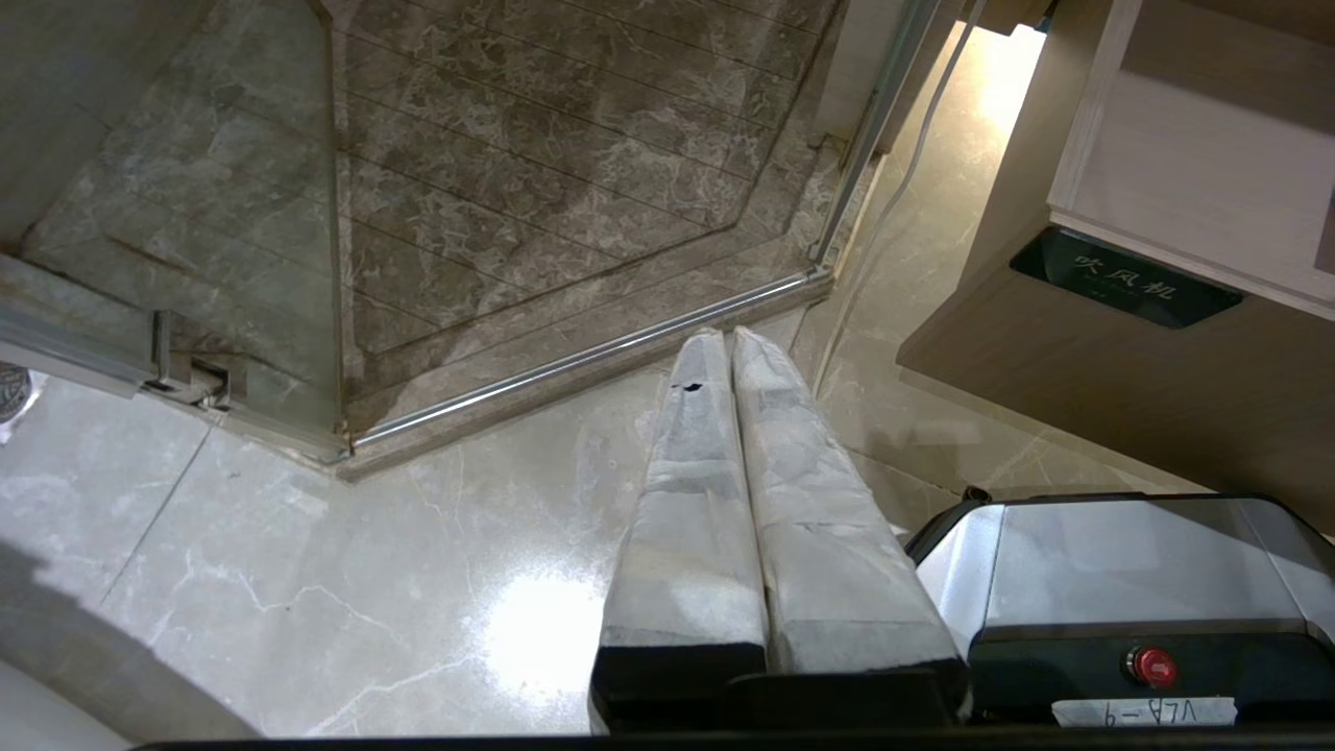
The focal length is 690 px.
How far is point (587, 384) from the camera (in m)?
0.74
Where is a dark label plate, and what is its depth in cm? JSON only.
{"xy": [1064, 259], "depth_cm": 33.6}
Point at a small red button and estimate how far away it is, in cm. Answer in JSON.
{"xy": [1151, 663], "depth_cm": 44.1}
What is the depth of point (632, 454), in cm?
72.6
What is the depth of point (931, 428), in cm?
74.1
